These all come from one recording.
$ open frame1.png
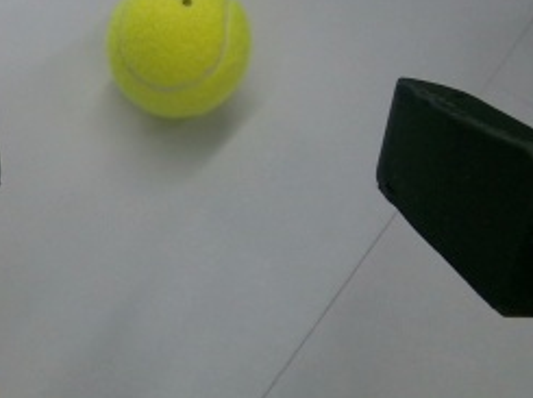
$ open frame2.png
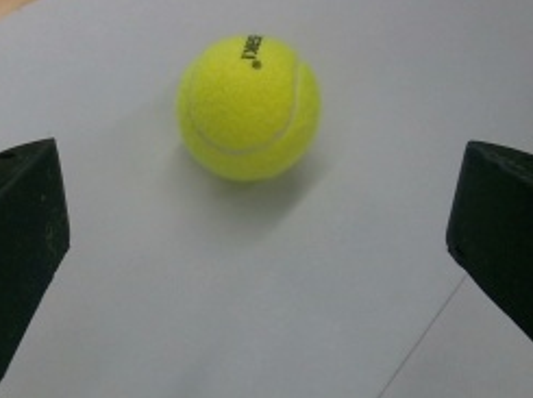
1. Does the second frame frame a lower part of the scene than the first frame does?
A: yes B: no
B
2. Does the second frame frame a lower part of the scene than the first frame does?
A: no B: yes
A
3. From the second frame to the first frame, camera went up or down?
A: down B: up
A
